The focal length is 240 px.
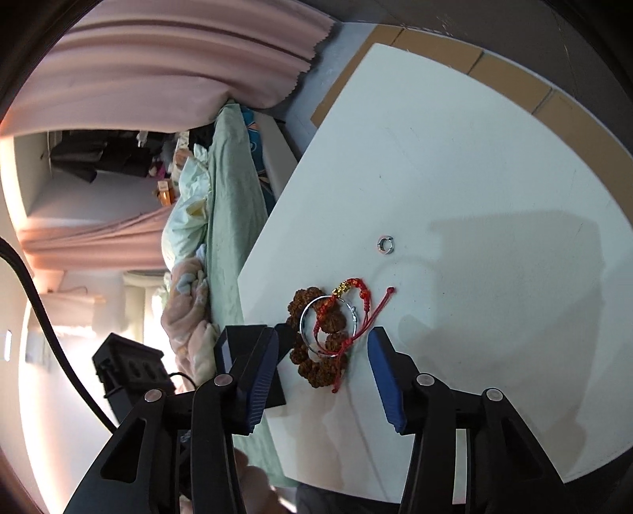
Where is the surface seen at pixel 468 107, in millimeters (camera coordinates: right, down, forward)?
(90, -100, 102)

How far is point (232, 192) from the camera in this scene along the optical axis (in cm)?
64.3

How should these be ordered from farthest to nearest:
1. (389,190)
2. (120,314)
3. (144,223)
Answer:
(120,314) > (144,223) > (389,190)

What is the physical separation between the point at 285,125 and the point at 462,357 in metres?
1.65

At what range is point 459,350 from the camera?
0.375 ft

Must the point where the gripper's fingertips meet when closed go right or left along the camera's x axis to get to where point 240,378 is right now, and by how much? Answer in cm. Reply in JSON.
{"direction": "left", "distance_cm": 3.1}

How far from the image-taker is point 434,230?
0.434 feet

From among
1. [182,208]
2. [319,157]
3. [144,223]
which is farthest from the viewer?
[144,223]

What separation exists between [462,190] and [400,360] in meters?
0.10

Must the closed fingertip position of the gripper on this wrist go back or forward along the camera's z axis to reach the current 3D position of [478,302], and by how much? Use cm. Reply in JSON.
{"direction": "back", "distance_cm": 2.2}

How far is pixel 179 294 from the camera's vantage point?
630 millimetres

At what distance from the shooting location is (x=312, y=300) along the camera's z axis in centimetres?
21.8

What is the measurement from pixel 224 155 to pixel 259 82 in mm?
769

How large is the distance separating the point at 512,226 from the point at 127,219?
7.607 feet

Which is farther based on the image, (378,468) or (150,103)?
(150,103)

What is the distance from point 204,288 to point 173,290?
104 mm

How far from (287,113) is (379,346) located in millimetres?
1710

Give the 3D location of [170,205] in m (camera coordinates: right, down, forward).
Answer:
(-1.200, -0.541, 1.643)

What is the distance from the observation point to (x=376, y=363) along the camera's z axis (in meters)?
0.10

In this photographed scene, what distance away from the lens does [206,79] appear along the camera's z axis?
95.4 cm

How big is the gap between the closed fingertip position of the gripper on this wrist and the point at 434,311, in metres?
0.07

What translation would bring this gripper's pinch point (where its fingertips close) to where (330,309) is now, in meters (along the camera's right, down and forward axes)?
(0.008, -0.005, 0.072)

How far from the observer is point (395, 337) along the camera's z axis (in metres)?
0.15

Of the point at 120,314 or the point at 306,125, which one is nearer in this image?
the point at 306,125

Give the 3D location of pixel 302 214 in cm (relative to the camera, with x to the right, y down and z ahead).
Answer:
(-1.9, -6.3, 26.2)

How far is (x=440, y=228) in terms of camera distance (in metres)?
0.13

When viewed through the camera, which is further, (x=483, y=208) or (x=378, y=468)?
(x=378, y=468)
